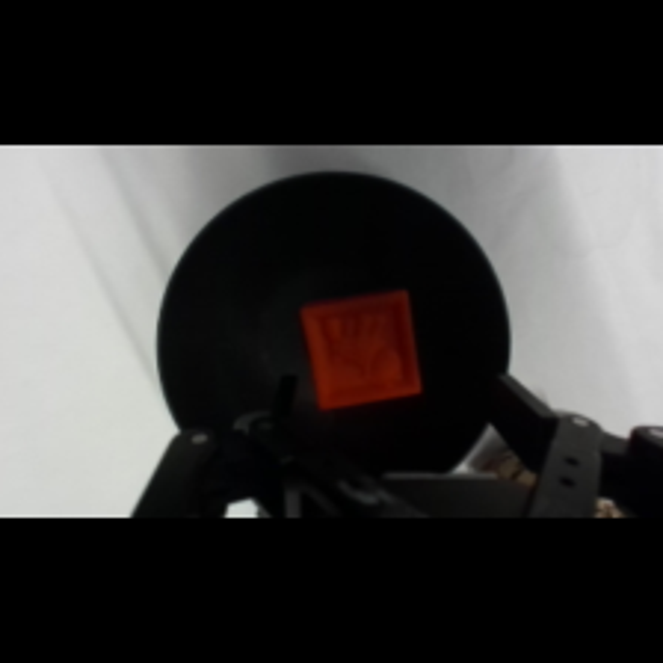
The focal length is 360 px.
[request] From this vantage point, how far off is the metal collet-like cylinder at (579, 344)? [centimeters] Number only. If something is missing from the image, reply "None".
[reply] None
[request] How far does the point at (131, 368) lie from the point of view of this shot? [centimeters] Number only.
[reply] 24.4
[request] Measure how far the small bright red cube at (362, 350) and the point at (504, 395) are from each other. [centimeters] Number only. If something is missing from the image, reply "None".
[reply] 7.5
